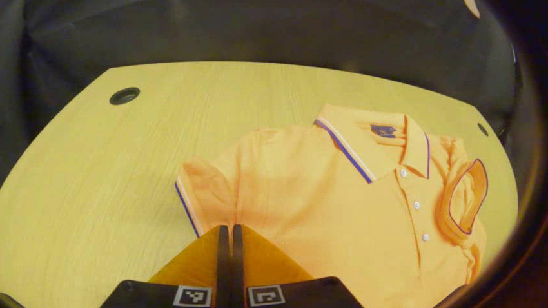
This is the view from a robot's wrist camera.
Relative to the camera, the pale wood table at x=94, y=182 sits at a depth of 16 cm.
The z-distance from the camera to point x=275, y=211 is 17 cm.
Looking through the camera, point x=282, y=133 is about 23 cm away.
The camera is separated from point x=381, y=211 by 19 cm.
